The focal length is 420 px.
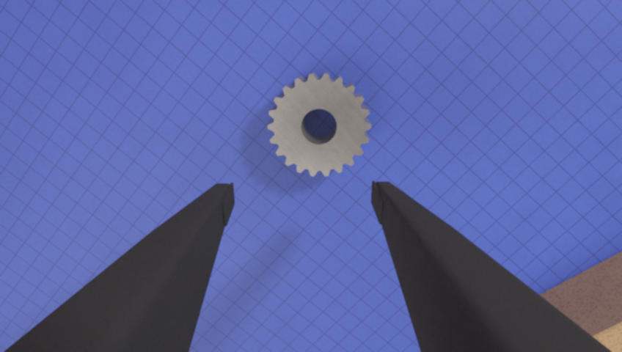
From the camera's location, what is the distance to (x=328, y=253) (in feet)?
0.650

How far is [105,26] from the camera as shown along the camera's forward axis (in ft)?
0.578

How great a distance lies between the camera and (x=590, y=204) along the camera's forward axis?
0.185 m

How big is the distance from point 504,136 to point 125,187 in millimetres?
169

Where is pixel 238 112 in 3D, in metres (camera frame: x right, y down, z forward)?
(-0.031, -0.027, 0.183)

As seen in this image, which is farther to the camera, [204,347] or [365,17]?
[204,347]

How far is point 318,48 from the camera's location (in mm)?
174

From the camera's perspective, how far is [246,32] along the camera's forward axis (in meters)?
0.174

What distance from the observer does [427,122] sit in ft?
0.588

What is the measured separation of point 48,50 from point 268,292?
5.70 inches

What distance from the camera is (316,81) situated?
16.1 centimetres

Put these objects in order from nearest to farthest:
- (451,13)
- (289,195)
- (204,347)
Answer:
(451,13), (289,195), (204,347)

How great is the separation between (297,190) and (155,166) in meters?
0.065

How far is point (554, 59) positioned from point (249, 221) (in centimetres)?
14.5

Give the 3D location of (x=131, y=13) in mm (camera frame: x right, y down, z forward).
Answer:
(-74, -67, 174)

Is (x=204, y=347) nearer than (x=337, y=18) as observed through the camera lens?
No

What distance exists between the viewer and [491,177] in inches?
7.25
